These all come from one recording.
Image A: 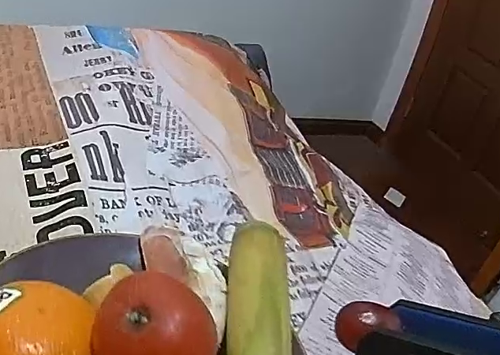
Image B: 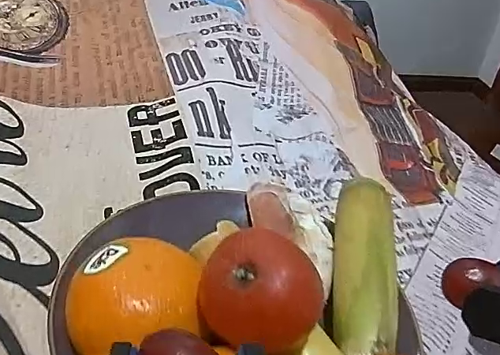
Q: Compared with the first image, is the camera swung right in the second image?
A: no
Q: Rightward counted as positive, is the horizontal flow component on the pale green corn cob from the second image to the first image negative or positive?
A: negative
